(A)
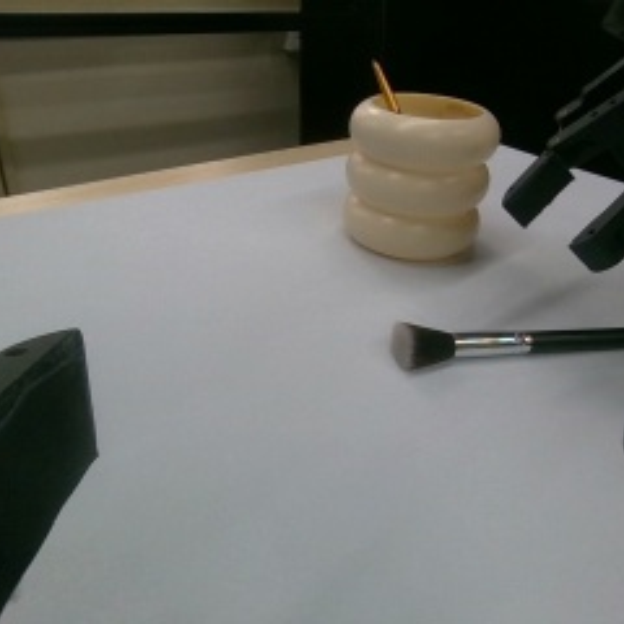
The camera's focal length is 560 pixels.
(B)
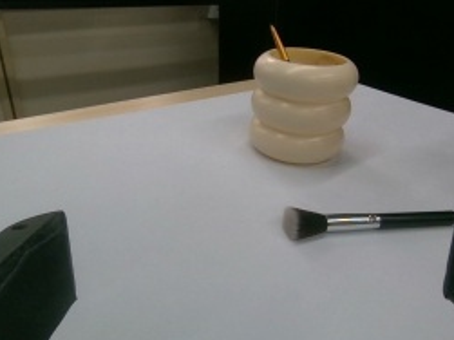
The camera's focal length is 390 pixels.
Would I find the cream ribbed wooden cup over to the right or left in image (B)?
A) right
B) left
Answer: A)
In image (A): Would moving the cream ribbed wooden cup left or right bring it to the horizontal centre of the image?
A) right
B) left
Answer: B)
